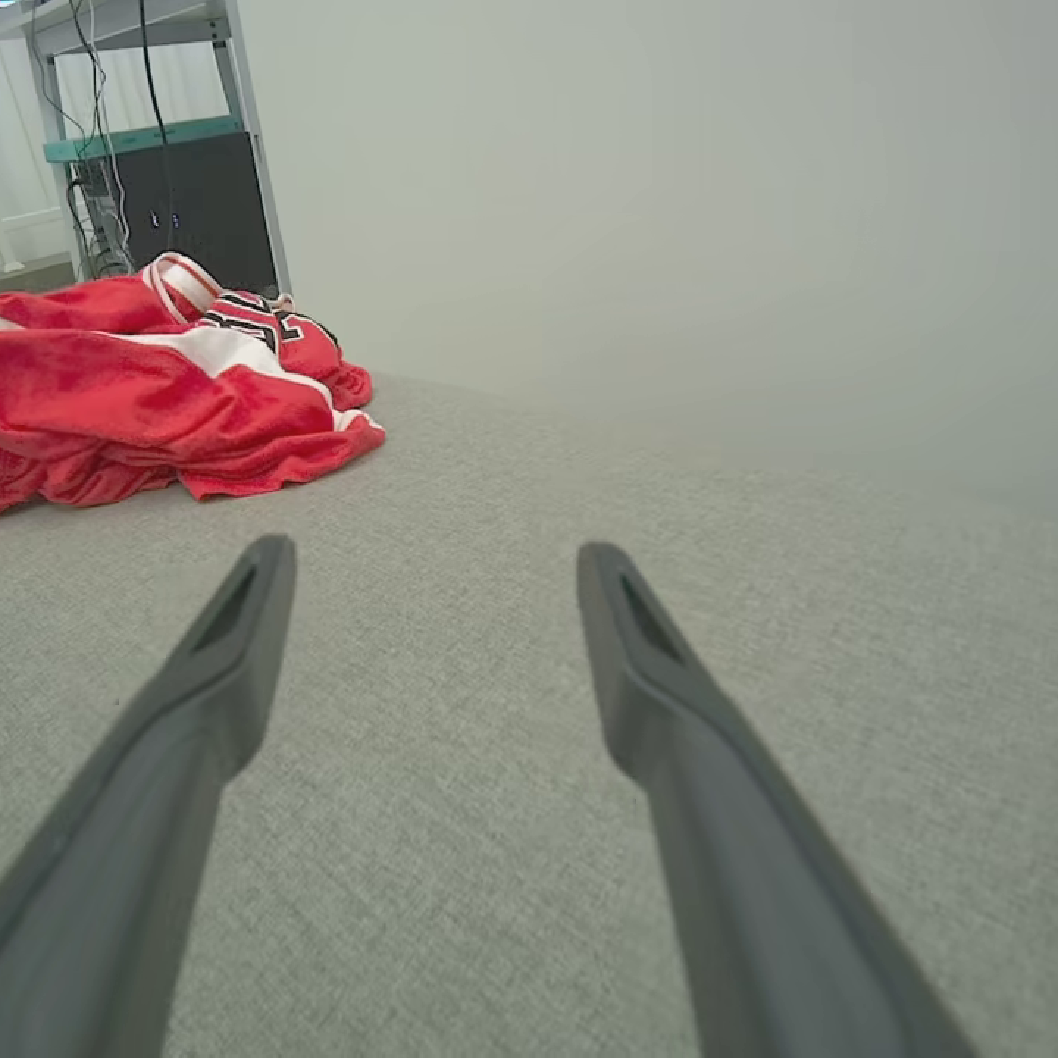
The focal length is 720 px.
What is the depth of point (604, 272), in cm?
70.7
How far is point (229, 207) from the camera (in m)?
1.826
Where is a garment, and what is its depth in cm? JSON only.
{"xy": [144, 379], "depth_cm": 36.7}
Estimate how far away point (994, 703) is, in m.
0.209
